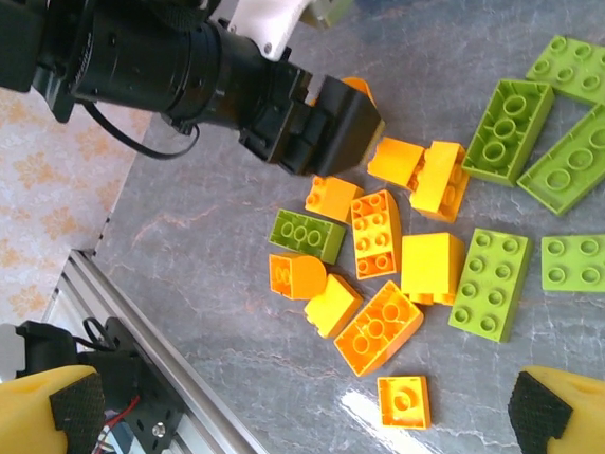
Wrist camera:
[request] If a flashlight at the small green brick located at (296, 232) were aimed straight at the green lego located at (513, 121), which way across the photo would its beam point, left or right?
[reply] right
[request] If the image is covered over from the top downward, is the small green brick located at (296, 232) hidden before the green lego located at (513, 121)?
[reply] no
[request] Starting a slow downward pan at the top of the picture, which would a viewer see before the other: the small green brick located at (296, 232) or the green lego located at (513, 121)?
[reply] the green lego
[request] A speaker who always confuses left and right asks for 'the right one' of the green lego located at (513, 121) and the small green brick located at (296, 232) in this picture. Which do they actually want, the small green brick located at (296, 232) or the green lego located at (513, 121)?
[reply] the small green brick
